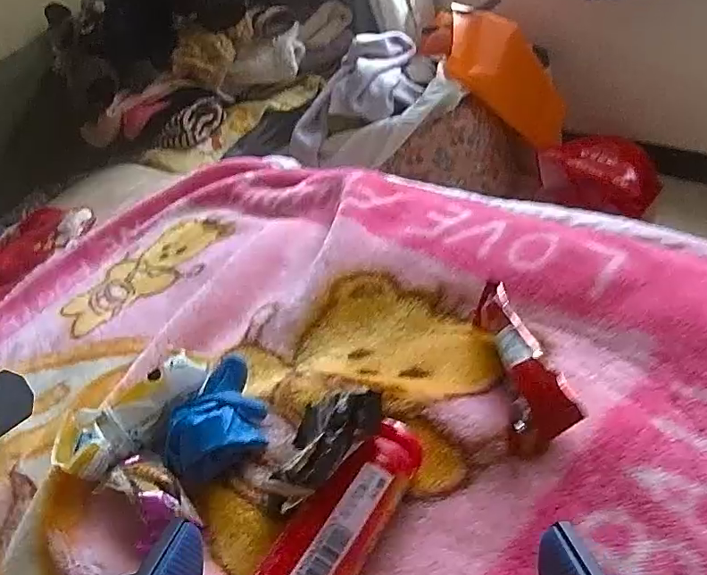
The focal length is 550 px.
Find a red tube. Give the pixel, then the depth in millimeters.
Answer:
(340,531), 178 millimeters

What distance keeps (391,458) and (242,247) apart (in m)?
0.328

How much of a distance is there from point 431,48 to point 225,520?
58.89 inches

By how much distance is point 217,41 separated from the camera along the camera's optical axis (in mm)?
1510

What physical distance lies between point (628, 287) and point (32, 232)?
3.653 feet

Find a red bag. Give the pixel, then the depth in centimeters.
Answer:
(599, 174), 128.0 centimeters

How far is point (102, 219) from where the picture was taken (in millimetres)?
943

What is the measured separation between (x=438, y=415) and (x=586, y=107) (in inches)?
59.66

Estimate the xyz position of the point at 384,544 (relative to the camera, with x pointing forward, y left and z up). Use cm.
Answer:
(19.6, -1.2, -9.9)

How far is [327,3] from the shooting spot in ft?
5.509

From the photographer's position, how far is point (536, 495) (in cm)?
19.2

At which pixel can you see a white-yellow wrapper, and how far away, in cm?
[108,433], 27.1 cm

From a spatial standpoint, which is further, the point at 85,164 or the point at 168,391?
the point at 85,164

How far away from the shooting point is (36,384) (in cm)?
43.0

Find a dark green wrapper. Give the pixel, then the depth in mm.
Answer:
(331, 442), 187 mm

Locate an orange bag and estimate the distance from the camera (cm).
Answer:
(501,62), 131.2 cm

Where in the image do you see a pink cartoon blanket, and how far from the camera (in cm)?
(688, 429), 19.3 cm

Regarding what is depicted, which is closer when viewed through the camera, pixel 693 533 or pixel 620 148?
pixel 693 533

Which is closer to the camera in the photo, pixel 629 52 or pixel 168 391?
pixel 168 391

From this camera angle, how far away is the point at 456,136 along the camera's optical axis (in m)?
1.360

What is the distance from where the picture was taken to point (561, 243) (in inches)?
12.86

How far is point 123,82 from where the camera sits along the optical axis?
147.5 cm

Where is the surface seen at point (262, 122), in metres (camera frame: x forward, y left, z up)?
(1.636, 0.278, 0.517)
